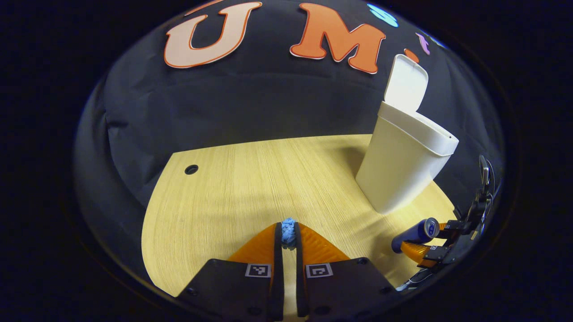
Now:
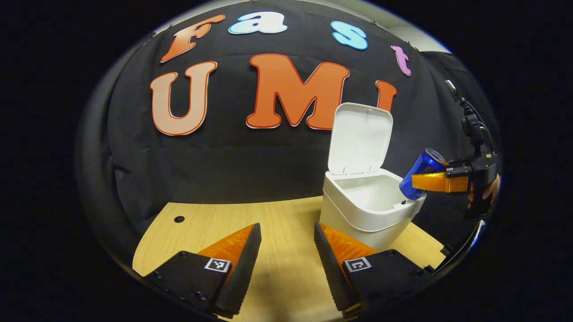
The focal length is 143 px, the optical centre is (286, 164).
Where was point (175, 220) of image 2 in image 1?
[186, 171]
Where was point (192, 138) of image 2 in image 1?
[217, 66]
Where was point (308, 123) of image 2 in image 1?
[350, 62]
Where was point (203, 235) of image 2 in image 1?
[228, 183]
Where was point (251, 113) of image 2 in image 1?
[297, 43]
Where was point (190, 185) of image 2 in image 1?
[204, 124]
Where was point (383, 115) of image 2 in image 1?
[422, 72]
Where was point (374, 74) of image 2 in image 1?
[404, 44]
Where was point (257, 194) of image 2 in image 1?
[286, 130]
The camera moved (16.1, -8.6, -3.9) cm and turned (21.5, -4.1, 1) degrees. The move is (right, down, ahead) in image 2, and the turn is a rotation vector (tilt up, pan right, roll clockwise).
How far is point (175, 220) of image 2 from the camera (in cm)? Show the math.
In image 1: (186, 171)
Lens distortion: too large to triangulate
Depth ≈ 43.1 cm
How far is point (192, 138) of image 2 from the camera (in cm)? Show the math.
In image 1: (217, 66)
Lens distortion: too large to triangulate
Depth ≈ 42.3 cm
